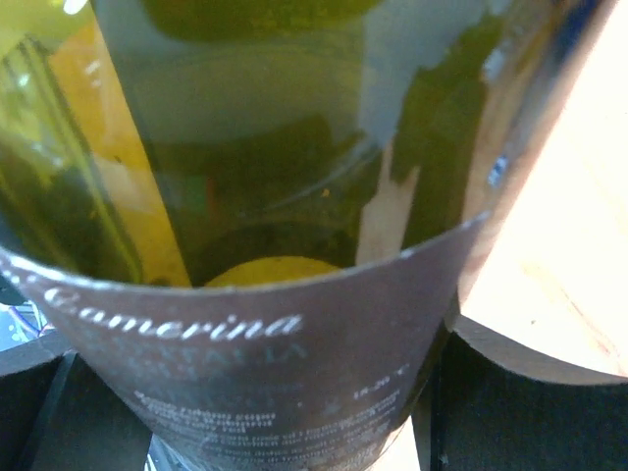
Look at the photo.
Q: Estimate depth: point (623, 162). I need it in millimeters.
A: 291mm
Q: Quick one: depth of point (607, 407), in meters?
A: 0.048m
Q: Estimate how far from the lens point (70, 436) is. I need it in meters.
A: 0.078m
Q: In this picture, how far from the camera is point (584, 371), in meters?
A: 0.073m
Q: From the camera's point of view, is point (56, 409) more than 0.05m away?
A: Yes
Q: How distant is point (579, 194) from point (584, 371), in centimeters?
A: 26.6cm
